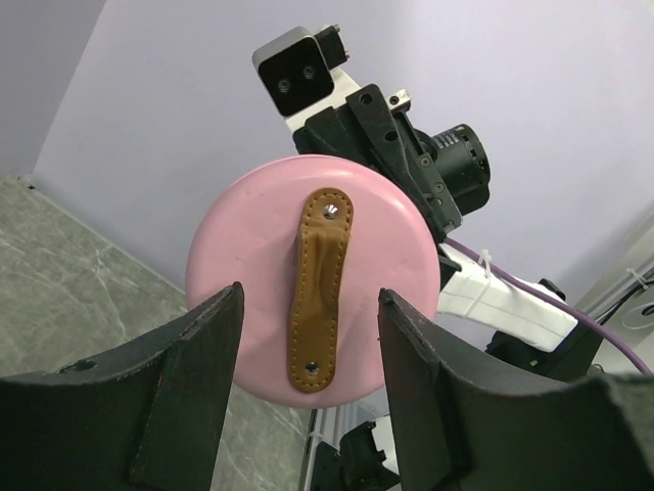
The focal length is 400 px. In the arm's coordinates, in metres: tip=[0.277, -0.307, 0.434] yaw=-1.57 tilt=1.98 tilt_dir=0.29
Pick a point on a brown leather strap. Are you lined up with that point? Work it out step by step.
Brown leather strap: pixel (317, 338)
Where the gripper would land, going straight down: (295, 314)
Gap right in the image: about 0.013 m
Gap up in the image: about 0.002 m
Image right, in the arm's axes = (cos(yaw), sin(yaw)) = (cos(-1.57), sin(-1.57)) = (0.001, -1.000)
Image up, in the arm's axes = (-sin(yaw), cos(yaw)) = (1.000, 0.001)
Move = gap right * image right + gap up * image up = 0.013 * (0.001, -1.000) + 0.002 * (1.000, 0.001) = (0.002, -0.013) m
New position = tip + move = (0.277, -0.307) + (0.002, -0.013) = (0.279, -0.320) m
Length of the move = sqrt(0.002^2 + (-0.013)^2) = 0.013 m
Lined up (within 0.02 m)? 0.013 < 0.02, so yes
